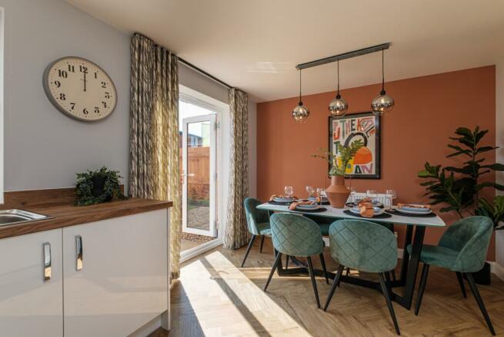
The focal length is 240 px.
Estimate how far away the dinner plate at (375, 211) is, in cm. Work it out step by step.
Edges: (349, 211), (384, 211)
Actual size ≈ 33.8 cm
Size in the image = 384 - 349 = 35 px
Depth = focal length × actual size / size in the image = 240 × 33.8 / 35 = 231.8 cm
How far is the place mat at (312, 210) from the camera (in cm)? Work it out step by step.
Edges: (296, 211), (326, 209)
Actual size ≈ 30.5 cm
Size in the image = √((326 - 296)² + (211 - 209)²) = 30 px
Depth = focal length × actual size / size in the image = 240 × 30.5 / 30 = 244.0 cm
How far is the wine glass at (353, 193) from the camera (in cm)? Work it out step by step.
Edges: (352, 185), (351, 202)
Actual size ≈ 24.5 cm
Size in the image = √((352 - 351)² + (202 - 185)²) = 17 px
Depth = focal length × actual size / size in the image = 240 × 24.5 / 17 = 345.9 cm
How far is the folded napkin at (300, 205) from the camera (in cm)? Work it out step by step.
Edges: (288, 206), (315, 205)
Actual size ≈ 28.1 cm
Size in the image = √((315 - 288)² + (206 - 205)²) = 27 px
Depth = focal length × actual size / size in the image = 240 × 28.1 / 27 = 249.8 cm
